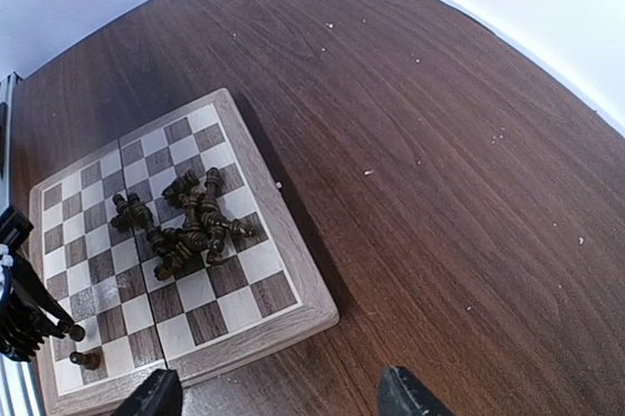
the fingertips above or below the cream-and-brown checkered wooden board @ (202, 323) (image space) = below
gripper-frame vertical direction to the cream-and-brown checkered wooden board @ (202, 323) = down
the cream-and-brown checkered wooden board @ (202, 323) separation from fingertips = 21.2cm
